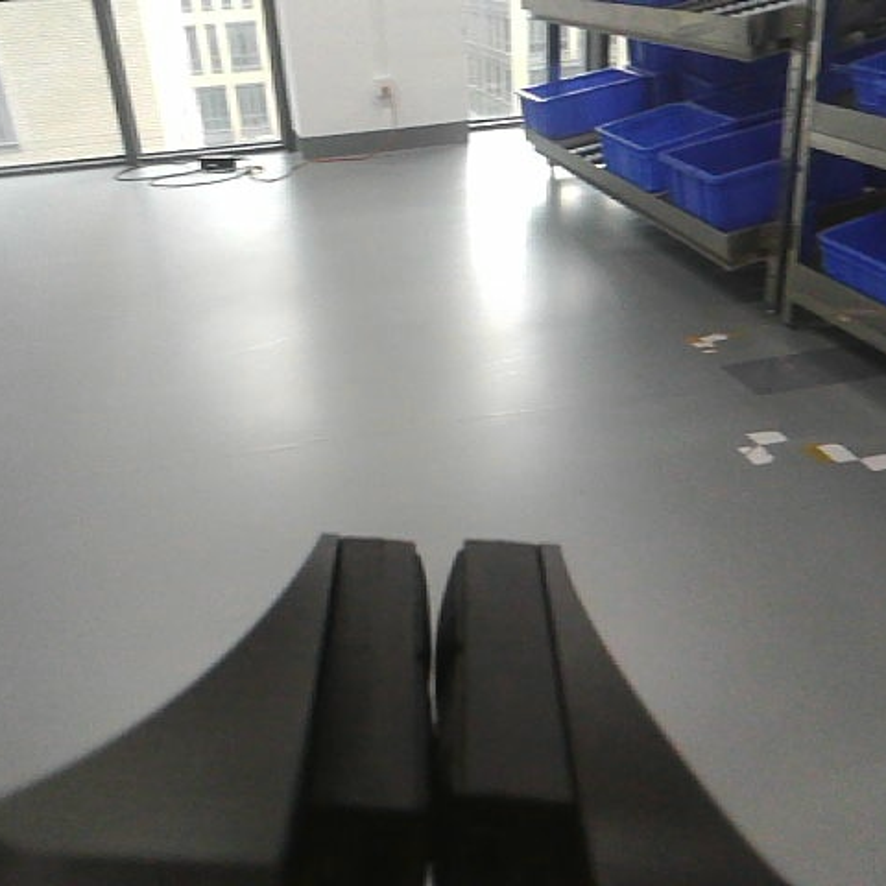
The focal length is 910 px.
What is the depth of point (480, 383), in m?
2.252
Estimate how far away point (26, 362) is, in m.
2.532
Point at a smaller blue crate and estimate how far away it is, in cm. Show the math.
Pixel: (667, 120)
Endpoints: (608, 166), (729, 126)
Apparent span = sqrt((729 - 608)**2 + (166 - 126)**2) = 127 px
Physical span ~ 42.6 cm
Distance from the camera = focal length * physical span / apparent span = 910 * 42.6 / 127 = 305.2 cm
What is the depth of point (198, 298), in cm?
293.9
